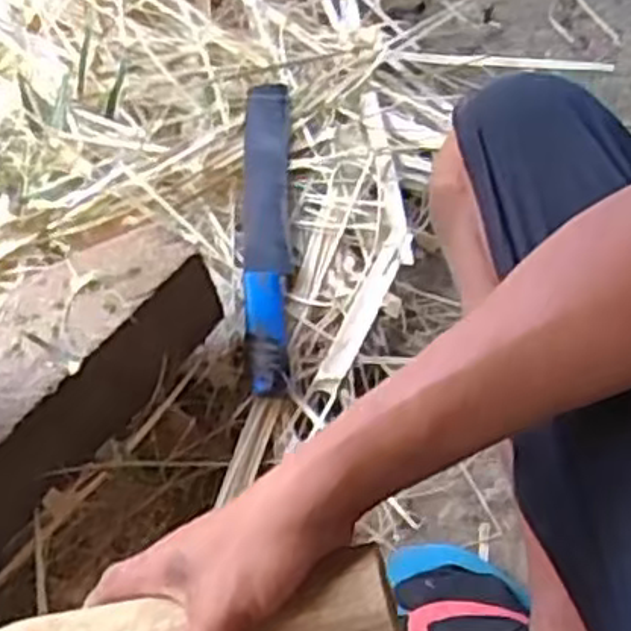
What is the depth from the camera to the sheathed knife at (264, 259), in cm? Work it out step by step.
Edges: (267, 84), (265, 397)
Physical span parallel to the image plane ≈ 30.2 cm
Span in pixels = √((267 - 265)² + (397 - 84)²) = 313 px
Focal length ≈ 930 px
Depth = focal length · physical span / span in pixels = 930 · 30.2 / 313 = 89.7 cm
